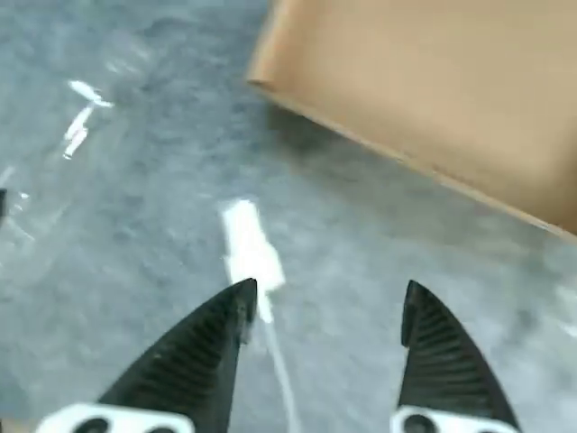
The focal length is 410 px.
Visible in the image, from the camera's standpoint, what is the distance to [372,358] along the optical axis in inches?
7.67

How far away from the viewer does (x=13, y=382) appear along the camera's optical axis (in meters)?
0.21

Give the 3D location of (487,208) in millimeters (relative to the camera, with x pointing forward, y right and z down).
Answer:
(178, 82, -4)

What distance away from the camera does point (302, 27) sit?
0.501 feet

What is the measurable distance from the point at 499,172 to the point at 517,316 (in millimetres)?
66

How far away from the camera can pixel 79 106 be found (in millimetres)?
184

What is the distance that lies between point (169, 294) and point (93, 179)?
6.4 cm

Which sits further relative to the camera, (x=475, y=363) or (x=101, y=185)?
(x=101, y=185)

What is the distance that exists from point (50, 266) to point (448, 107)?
19.9cm

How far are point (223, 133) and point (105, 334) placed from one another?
116 mm

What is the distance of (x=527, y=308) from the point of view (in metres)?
0.18

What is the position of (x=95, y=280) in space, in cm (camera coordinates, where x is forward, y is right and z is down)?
(19.8, -9.9, 3.1)

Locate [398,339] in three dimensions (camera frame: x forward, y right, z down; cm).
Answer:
(19.2, 4.7, 5.8)

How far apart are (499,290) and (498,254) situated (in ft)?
0.05

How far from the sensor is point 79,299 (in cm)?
20.1

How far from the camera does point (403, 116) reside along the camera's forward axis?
6.80 inches

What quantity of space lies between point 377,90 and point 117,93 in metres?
0.11

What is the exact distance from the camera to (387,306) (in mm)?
190

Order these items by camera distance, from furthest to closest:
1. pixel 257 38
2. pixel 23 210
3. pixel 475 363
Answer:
pixel 23 210
pixel 257 38
pixel 475 363

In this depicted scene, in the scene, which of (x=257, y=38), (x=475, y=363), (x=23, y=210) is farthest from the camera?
(x=23, y=210)

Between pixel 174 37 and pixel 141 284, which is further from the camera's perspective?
pixel 141 284

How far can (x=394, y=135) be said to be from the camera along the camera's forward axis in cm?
17.5

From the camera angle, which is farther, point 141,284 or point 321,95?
point 141,284
